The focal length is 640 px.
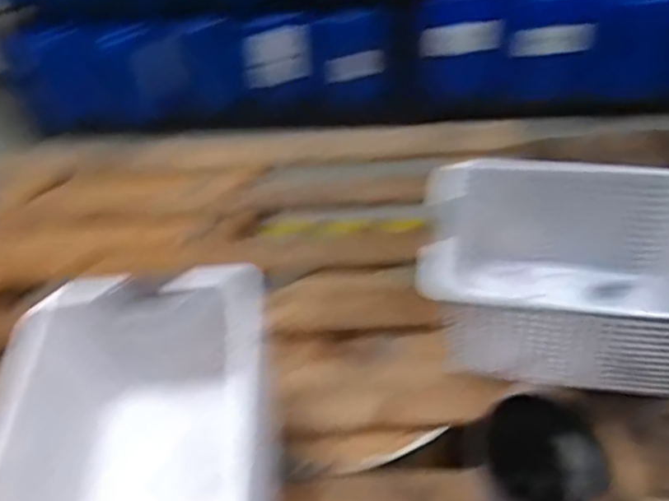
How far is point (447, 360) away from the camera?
962 mm

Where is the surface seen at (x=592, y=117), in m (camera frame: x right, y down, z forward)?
(1.023, -0.529, 2.532)

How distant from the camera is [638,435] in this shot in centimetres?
87.2

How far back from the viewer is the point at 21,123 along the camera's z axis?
8.464 feet

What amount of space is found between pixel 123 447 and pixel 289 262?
472 millimetres

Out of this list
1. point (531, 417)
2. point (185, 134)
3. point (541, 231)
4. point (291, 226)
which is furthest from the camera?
point (185, 134)

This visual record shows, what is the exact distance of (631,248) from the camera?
3.284ft

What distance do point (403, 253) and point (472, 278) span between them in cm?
12.7

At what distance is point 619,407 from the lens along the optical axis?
2.943 ft

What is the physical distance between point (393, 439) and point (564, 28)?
1601 millimetres

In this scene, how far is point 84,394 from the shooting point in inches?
29.55

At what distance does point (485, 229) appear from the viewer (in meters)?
1.05

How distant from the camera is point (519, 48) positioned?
2.14m

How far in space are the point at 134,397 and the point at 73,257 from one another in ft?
1.77

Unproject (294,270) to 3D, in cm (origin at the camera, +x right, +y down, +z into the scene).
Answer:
(-7.2, 3.5, 116.1)

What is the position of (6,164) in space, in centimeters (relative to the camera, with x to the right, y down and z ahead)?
(-102.4, -27.1, 200.0)

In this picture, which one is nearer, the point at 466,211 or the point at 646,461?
the point at 646,461

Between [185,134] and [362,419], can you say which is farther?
[185,134]

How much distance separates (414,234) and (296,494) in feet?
1.49

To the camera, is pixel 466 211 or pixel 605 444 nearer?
pixel 605 444

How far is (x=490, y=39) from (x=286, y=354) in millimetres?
1522

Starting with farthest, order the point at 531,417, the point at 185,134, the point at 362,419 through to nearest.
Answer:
the point at 185,134 → the point at 362,419 → the point at 531,417

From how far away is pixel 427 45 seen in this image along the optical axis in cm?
219.0
